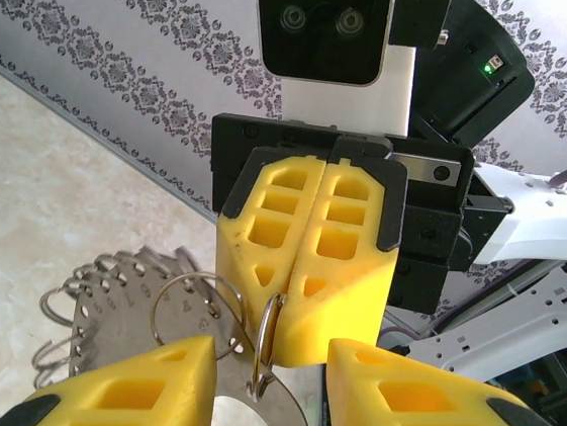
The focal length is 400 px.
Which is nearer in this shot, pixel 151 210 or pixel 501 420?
pixel 501 420

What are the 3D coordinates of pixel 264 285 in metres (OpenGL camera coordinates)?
(-0.005, -0.019, -0.101)

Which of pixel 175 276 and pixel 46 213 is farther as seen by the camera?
pixel 46 213

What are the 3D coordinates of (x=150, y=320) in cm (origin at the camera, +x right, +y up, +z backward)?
(-3.6, -2.9, -10.4)

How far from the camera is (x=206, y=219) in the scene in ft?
2.204

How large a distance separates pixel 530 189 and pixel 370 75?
21.1 cm

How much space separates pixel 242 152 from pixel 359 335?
86 mm

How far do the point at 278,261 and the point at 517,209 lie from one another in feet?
0.729

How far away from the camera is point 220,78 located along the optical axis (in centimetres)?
62.3

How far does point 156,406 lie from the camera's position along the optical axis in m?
0.062

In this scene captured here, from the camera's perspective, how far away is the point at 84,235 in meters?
0.470

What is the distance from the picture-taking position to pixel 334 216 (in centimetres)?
11.6

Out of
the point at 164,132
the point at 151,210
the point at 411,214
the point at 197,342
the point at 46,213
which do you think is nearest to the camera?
the point at 197,342

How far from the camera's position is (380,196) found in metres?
0.118

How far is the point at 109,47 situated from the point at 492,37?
0.593 meters

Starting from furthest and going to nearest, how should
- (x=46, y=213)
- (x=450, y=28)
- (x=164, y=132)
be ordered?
(x=164, y=132) > (x=46, y=213) > (x=450, y=28)

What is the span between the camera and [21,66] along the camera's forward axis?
2.089ft

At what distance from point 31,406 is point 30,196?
0.474 m

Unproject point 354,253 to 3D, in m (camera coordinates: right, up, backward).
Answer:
(0.019, -0.011, -0.107)

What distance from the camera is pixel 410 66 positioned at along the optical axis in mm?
138

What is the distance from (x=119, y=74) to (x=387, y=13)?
2.019 feet

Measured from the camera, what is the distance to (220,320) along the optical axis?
10.3cm

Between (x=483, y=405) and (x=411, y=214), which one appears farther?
(x=411, y=214)
